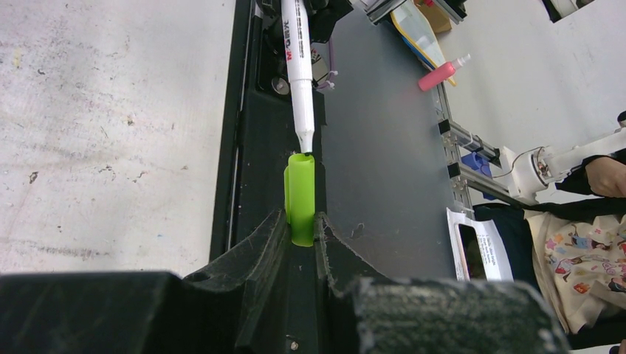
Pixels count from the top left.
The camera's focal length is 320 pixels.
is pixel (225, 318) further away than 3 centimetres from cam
yes
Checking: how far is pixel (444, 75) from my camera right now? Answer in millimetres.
around 747 millimetres
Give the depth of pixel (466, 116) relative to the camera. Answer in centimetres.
around 224.9 centimetres
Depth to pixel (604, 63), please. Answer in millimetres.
around 1768 millimetres
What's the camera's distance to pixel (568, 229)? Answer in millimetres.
around 812 millimetres
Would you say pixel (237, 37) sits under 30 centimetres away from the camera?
no
